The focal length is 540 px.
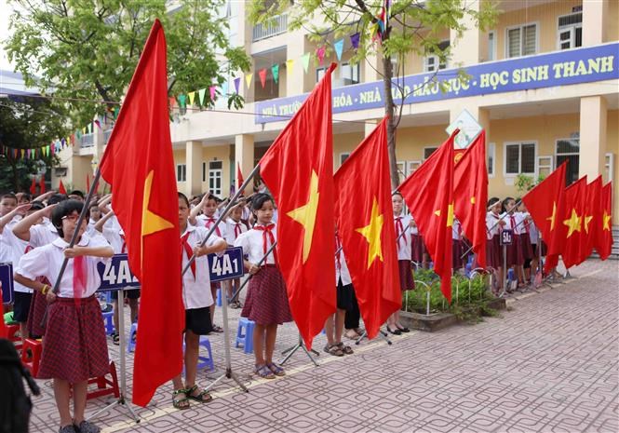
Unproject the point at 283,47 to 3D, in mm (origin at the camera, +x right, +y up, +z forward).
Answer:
(-1088, 7030, 22578)

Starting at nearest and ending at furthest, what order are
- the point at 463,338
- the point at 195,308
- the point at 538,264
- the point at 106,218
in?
the point at 195,308
the point at 106,218
the point at 463,338
the point at 538,264

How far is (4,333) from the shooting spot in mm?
3508

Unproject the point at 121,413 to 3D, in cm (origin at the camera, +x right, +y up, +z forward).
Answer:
(-153, -161, 440)

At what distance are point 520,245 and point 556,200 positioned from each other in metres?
1.34

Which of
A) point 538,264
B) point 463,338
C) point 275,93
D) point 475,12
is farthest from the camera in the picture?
point 275,93

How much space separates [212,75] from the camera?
507 inches

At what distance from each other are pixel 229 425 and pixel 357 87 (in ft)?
56.4

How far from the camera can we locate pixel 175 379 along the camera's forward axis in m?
4.62

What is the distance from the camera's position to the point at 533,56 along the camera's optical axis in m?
16.1

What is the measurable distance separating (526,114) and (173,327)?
17.9 m

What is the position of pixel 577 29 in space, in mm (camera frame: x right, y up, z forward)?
(8918, 6224, 18000)

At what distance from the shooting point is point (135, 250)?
3.63 m

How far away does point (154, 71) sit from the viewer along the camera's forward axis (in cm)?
360

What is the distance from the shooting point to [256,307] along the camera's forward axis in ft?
17.2

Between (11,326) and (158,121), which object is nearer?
(158,121)

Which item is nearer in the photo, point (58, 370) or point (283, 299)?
point (58, 370)

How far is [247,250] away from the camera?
5.48 metres

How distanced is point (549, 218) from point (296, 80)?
13.9m

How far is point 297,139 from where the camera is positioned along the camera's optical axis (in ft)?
15.4

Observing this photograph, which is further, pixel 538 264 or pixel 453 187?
pixel 538 264

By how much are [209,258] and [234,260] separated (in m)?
0.31

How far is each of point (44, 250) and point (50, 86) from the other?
401 inches
